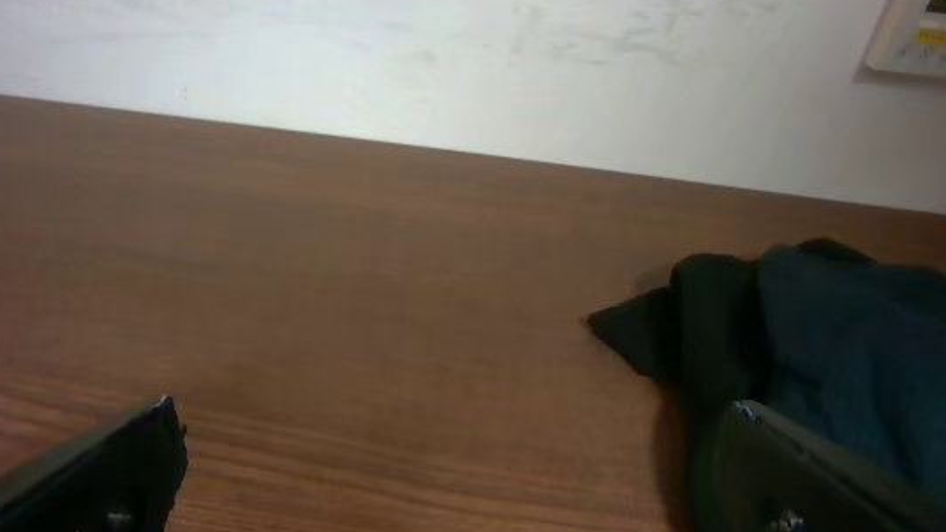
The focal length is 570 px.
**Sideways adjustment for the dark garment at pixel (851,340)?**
215 millimeters right.

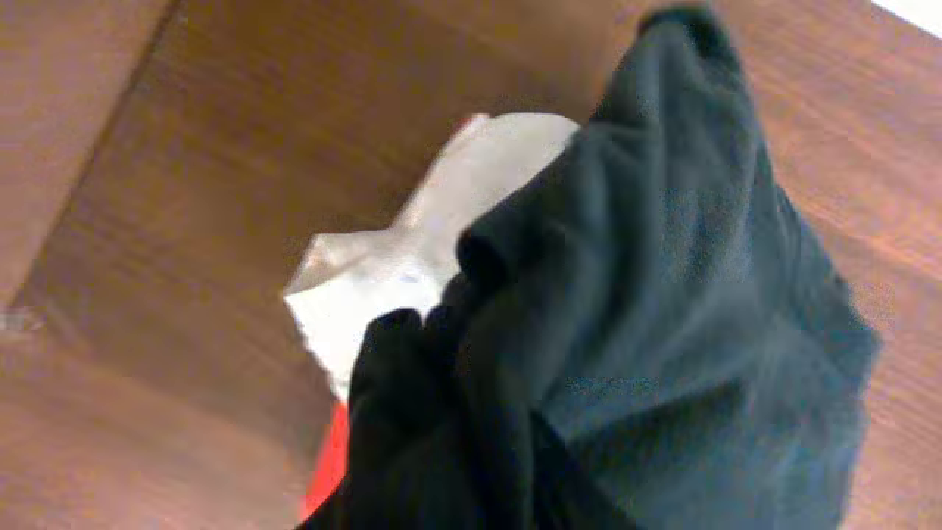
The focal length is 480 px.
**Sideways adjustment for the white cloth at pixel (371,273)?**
46 millimeters left.

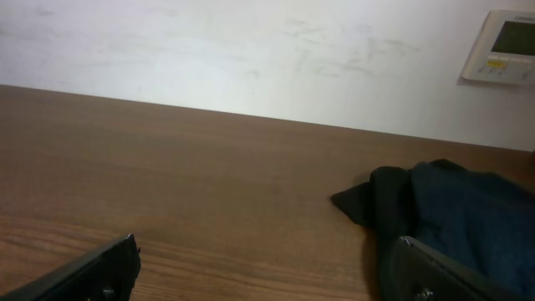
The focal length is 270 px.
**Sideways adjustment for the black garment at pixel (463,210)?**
222 millimeters right.

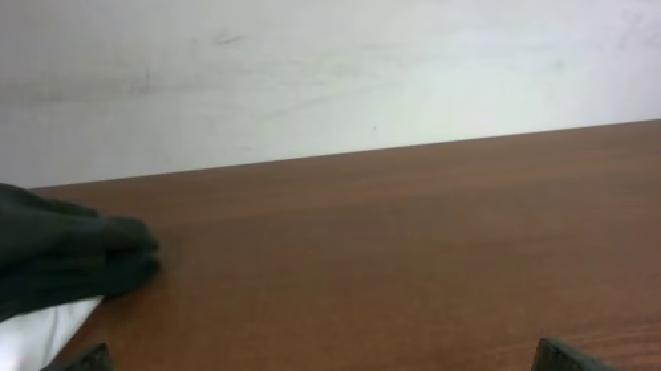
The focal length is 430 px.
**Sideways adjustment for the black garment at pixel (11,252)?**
206 millimeters left.

